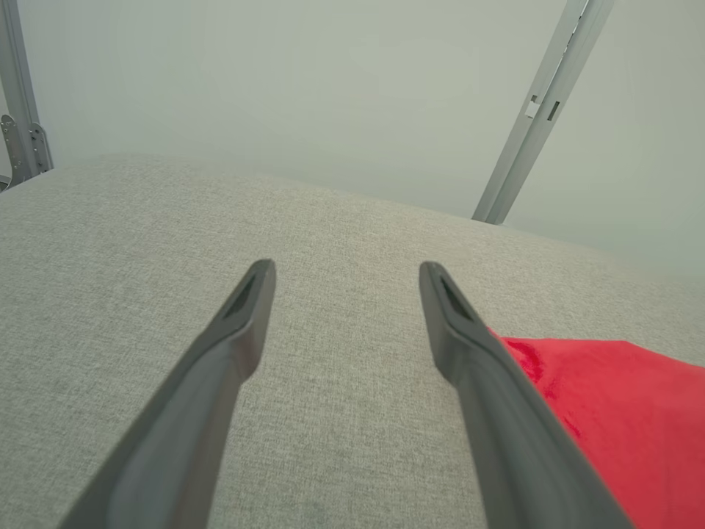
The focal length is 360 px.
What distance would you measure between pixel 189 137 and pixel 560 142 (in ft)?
2.444

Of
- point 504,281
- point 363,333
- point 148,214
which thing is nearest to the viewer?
point 363,333

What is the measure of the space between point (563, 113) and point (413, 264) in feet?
1.811

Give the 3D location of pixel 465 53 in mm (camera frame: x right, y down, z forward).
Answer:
(198, -368, 615)

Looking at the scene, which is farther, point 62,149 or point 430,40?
point 62,149

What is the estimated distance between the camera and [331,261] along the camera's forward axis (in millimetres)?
310

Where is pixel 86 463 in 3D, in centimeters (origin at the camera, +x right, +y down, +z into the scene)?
(-12.2, 9.2, 15.6)

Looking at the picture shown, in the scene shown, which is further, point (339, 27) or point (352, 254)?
point (339, 27)

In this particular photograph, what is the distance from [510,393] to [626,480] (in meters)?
0.192

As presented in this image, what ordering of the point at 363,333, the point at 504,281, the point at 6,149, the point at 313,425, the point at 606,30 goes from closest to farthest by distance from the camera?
the point at 313,425 → the point at 363,333 → the point at 504,281 → the point at 606,30 → the point at 6,149

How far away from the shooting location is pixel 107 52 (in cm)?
63.2

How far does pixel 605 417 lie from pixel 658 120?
0.709 m

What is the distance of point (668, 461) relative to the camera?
0.201m

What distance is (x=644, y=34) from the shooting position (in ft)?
1.930

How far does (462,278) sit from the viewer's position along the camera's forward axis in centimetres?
33.0

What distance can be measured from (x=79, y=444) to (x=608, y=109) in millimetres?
863

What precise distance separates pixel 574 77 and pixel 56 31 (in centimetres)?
96.5

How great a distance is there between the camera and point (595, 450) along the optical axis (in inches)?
7.83

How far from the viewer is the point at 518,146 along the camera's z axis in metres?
0.702

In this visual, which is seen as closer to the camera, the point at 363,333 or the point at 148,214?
the point at 363,333

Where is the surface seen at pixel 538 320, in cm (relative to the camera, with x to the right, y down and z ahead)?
(15.4, 4.6, 30.5)

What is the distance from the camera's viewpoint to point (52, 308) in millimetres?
212

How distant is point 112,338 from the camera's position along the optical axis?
205 mm
